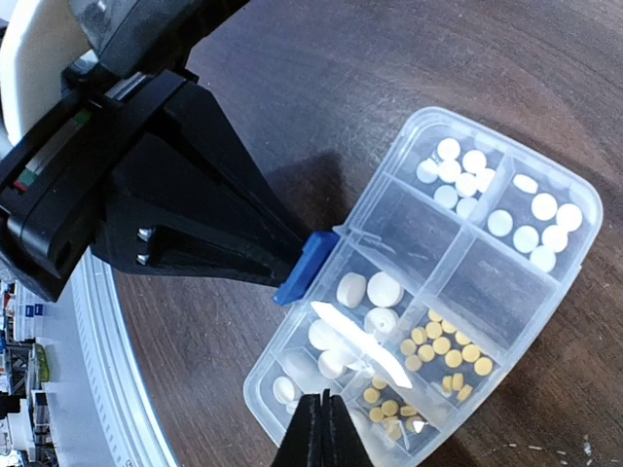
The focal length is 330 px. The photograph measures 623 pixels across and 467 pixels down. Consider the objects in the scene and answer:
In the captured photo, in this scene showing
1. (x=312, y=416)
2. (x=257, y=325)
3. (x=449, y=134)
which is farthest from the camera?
(x=257, y=325)

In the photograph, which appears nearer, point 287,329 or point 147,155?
point 147,155

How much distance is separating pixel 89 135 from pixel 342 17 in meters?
0.14

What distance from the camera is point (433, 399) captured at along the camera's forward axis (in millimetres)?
88

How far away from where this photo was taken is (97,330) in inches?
10.74

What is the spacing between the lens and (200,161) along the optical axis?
94 millimetres

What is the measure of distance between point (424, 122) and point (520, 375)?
9.0 centimetres

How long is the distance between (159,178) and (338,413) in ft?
0.25

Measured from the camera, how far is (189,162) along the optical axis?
87 millimetres

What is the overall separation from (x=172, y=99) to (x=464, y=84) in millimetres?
103

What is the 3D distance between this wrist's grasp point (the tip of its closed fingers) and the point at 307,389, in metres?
0.01

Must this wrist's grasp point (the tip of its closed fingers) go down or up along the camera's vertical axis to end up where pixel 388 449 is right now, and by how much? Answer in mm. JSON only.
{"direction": "down", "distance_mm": 17}

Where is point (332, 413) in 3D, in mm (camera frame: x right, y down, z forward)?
(4, 48, 78)

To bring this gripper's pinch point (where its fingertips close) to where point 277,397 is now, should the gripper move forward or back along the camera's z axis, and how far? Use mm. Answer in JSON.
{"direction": "forward", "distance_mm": 19}

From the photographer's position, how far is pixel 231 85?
0.664 ft

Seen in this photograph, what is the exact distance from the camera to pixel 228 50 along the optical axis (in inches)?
8.60

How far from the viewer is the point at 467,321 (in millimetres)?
89

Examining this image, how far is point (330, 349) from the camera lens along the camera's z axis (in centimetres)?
11.0

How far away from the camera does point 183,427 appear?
6.69 inches

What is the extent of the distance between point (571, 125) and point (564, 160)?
0.53 inches

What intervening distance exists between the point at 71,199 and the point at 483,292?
0.11 meters

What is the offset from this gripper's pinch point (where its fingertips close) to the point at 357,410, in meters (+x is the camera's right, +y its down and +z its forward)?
(0.012, 0.006, 0.008)

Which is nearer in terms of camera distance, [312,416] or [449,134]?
[312,416]

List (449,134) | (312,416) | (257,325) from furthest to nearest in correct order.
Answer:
1. (257,325)
2. (449,134)
3. (312,416)

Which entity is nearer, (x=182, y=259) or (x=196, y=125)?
(x=196, y=125)

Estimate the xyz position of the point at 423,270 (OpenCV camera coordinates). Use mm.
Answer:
(34, 13, 102)

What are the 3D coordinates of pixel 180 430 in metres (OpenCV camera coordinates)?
(-0.086, 0.127, 0.172)
